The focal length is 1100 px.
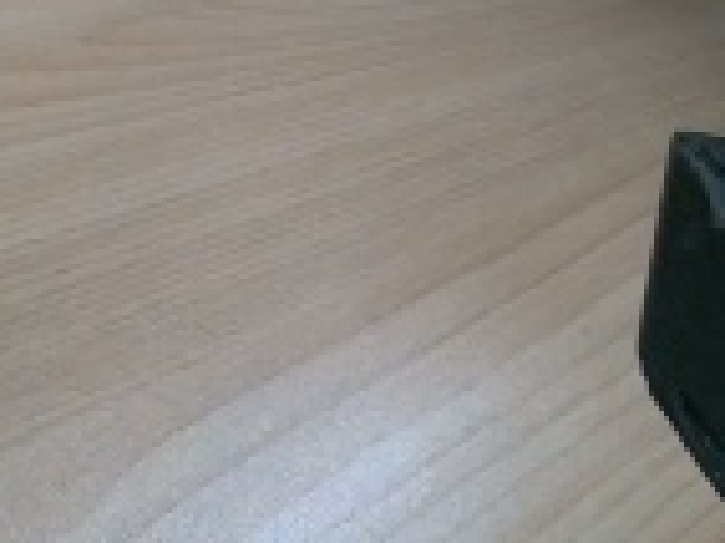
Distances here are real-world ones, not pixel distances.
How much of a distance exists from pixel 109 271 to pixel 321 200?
55mm

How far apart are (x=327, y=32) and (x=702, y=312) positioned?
0.693 feet

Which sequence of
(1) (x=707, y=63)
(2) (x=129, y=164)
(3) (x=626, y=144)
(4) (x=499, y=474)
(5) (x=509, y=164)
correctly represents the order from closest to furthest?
(4) (x=499, y=474), (2) (x=129, y=164), (5) (x=509, y=164), (3) (x=626, y=144), (1) (x=707, y=63)

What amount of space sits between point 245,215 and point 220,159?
1.8 cm

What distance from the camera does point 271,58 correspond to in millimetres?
281

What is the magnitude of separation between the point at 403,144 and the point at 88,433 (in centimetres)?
11.6

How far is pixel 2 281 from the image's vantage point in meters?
0.209

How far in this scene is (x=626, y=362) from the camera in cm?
24.4

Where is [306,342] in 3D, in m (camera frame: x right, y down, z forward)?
(-0.012, 0.014, 0.222)

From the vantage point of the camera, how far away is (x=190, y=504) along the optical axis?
190mm

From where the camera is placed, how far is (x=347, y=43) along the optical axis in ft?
0.970

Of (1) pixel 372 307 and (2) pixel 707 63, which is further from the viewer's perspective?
(2) pixel 707 63

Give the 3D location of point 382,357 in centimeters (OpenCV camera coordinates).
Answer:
(0.3, 1.7, 22.5)

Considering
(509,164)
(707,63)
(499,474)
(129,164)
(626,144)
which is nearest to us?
(499,474)

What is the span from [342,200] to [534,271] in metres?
0.046

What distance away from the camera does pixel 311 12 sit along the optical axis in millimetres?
301

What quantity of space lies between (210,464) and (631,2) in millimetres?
225

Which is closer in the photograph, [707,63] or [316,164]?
[316,164]

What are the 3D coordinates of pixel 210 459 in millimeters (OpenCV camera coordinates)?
(-28, 33, 197)

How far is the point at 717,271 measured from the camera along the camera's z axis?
97mm

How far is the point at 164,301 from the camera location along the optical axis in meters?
0.218

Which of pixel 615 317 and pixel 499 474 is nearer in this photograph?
pixel 499 474

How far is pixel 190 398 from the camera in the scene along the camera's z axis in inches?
8.05
